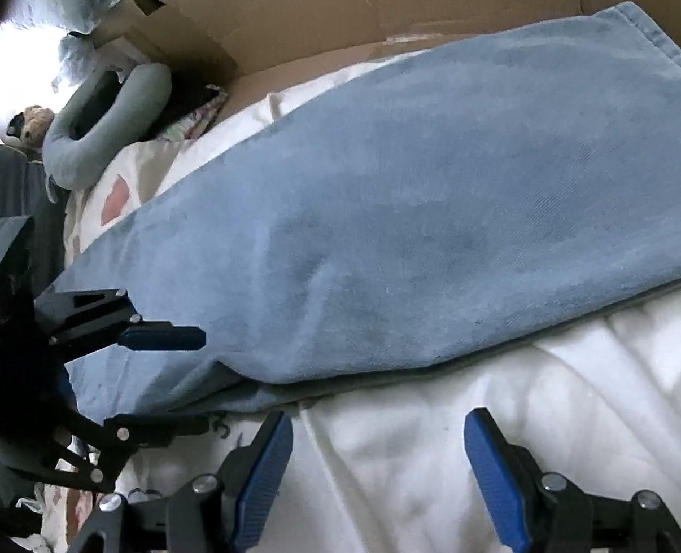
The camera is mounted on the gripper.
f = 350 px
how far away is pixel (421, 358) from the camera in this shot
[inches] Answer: 5.4in.
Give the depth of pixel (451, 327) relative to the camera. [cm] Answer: 13.5cm.
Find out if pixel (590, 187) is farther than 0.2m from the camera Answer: Nope.
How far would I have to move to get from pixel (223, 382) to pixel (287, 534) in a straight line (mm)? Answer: 93mm.
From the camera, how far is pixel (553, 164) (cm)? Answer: 13.7cm.
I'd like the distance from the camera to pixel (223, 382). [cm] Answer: 18.4cm.
